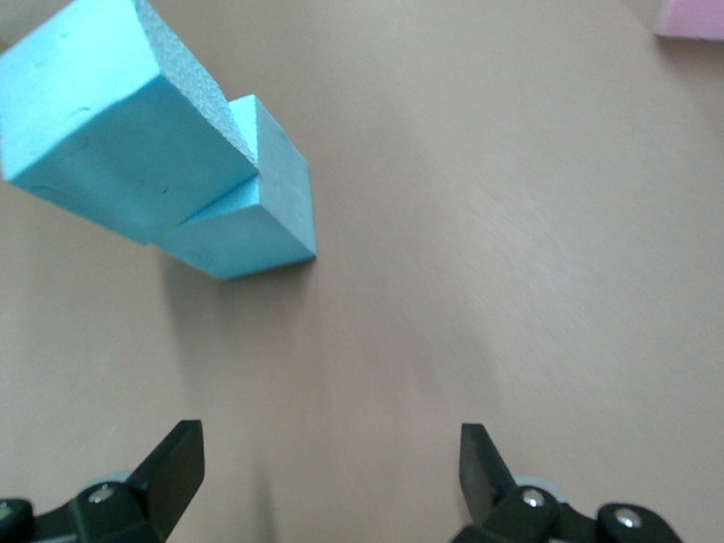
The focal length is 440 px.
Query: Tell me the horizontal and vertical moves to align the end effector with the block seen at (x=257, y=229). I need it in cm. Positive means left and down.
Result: 4, -8
